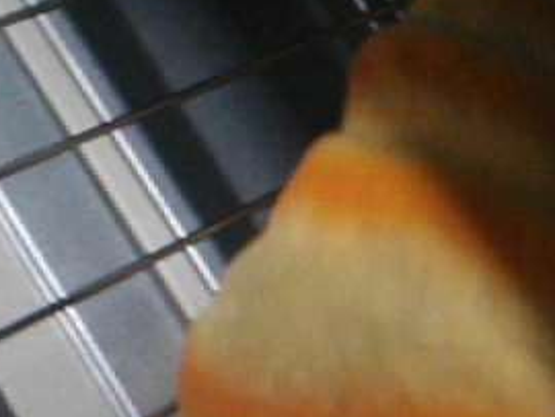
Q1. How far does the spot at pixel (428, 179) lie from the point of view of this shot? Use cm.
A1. 13.6

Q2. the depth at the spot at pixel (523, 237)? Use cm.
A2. 13.2

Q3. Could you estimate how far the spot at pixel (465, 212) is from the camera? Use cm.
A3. 13.3

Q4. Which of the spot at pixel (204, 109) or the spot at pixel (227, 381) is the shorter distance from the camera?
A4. spot at pixel (227, 381)

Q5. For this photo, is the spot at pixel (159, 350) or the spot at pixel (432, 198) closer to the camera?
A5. spot at pixel (432, 198)

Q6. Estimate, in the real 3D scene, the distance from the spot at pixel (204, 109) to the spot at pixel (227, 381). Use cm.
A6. 9.2

